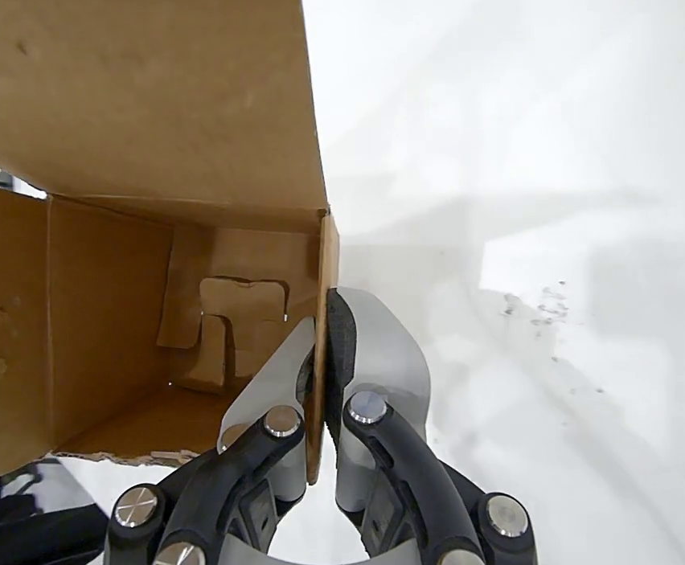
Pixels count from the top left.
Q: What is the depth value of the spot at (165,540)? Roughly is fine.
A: 0.06 m
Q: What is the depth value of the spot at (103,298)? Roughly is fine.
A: 0.18 m
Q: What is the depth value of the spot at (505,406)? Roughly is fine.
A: 0.16 m
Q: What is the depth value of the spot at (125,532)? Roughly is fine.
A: 0.06 m
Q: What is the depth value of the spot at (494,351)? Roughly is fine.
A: 0.17 m
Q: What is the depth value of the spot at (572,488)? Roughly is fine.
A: 0.14 m
